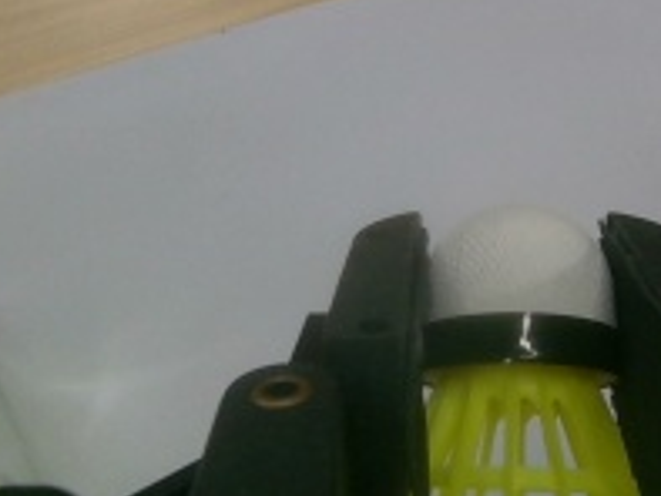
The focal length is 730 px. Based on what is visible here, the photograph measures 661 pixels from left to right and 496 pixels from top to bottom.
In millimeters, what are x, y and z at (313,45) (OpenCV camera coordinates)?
(-7, -101, 365)

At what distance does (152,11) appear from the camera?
0.385 meters

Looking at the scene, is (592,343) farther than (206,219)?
No

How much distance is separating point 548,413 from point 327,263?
0.236 metres

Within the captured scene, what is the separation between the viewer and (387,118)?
354 mm

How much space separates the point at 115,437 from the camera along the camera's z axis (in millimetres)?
277

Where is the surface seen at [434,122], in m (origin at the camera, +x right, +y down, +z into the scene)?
(0.053, -0.063, 0.357)

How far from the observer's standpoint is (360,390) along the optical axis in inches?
2.90

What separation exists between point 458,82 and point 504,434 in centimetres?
31.0

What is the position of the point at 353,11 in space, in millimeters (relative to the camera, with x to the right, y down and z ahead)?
(13, -123, 378)

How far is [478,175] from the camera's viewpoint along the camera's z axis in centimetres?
34.8

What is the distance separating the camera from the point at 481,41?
1.260 ft

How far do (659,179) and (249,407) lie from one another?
352mm

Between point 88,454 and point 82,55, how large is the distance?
0.636ft

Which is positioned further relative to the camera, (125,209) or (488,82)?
(488,82)

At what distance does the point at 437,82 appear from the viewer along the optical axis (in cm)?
36.8

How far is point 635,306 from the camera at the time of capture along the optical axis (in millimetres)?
81

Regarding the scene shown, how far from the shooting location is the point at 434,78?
14.52 inches

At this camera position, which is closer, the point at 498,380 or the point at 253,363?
the point at 498,380

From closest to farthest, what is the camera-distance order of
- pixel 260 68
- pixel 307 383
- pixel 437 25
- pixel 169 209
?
1. pixel 307 383
2. pixel 169 209
3. pixel 260 68
4. pixel 437 25

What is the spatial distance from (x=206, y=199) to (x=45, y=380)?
9.4cm

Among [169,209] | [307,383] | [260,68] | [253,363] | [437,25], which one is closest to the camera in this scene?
[307,383]

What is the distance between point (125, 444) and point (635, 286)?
23.3 centimetres
